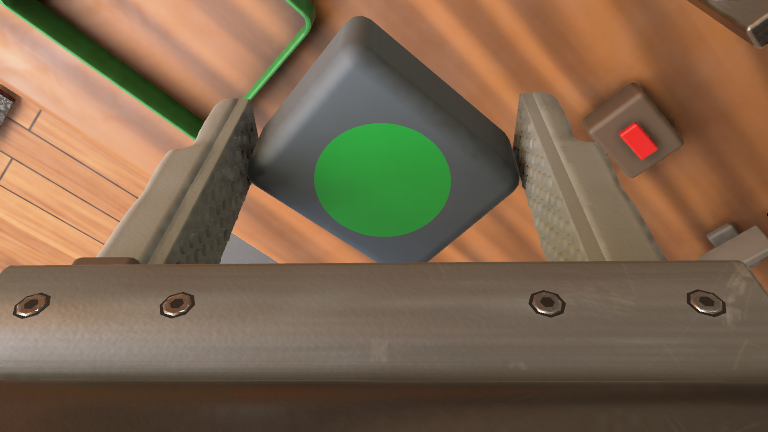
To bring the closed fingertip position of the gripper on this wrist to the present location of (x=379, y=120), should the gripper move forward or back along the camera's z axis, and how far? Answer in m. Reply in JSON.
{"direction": "back", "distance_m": 0.032}

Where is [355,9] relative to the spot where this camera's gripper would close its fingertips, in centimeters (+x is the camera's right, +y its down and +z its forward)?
(-1.9, -11.1, 19.6)

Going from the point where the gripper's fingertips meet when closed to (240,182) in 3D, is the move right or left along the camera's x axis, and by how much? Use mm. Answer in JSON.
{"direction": "left", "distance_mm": 39}

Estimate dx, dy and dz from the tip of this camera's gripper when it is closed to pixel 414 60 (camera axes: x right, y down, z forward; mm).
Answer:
(8, -14, -21)

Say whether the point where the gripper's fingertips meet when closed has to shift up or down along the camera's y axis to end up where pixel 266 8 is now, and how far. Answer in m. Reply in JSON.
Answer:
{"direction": "up", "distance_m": 0.112}

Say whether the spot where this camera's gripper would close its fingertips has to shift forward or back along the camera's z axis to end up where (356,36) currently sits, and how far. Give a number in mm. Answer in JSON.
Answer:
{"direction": "back", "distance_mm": 36}

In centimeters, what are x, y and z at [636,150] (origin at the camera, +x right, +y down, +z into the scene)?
(18.2, -4.7, 38.6)

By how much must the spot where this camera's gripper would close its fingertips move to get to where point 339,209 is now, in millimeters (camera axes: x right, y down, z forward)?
(-12, 26, -15)

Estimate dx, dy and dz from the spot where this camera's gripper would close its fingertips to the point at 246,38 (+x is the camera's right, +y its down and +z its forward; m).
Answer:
(-0.096, -0.096, 0.210)

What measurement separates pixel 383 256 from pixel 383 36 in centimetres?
6.1

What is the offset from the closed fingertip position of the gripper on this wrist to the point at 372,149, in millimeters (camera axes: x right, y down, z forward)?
(-3, 11, -27)

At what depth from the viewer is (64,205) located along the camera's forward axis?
1.438m

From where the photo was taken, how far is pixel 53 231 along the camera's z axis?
1.495m

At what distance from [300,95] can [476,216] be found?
57mm

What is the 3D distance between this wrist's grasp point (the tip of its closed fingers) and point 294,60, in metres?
0.242

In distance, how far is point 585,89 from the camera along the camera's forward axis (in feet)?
1.269

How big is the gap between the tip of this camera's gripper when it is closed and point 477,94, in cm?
24.8

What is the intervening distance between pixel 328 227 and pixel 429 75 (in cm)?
5.0

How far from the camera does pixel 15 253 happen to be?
61.07 inches

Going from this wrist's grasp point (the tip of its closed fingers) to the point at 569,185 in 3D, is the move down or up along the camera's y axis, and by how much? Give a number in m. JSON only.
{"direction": "down", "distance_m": 0.021}
